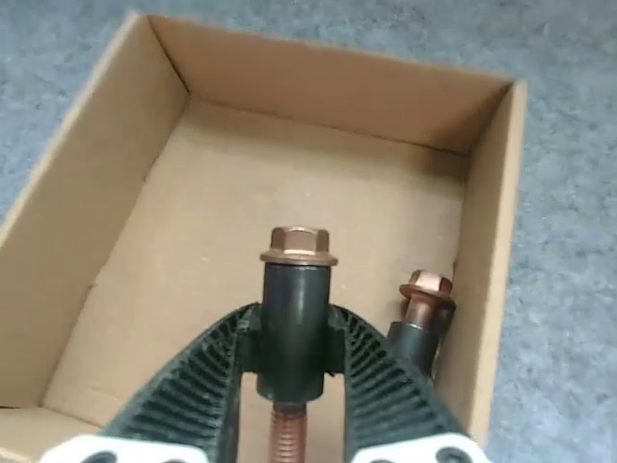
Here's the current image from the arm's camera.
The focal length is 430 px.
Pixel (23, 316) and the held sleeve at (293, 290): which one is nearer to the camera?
The held sleeve at (293, 290).
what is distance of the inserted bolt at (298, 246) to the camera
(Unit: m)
0.108 m.
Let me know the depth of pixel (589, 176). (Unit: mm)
192 mm.
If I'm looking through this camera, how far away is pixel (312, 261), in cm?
10.6 cm.
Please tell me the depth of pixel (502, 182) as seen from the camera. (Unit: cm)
13.8 cm.
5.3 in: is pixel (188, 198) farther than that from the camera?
Yep.
